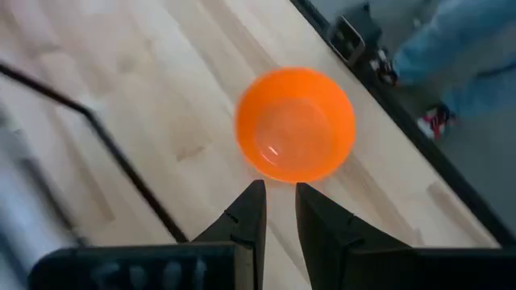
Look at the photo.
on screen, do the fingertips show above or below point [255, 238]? Above
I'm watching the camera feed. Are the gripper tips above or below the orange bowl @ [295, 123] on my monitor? Below
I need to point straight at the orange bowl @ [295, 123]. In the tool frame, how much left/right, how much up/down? Right: 32 millimeters, down: 26 millimeters
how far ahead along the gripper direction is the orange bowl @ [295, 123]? Approximately 210 millimeters
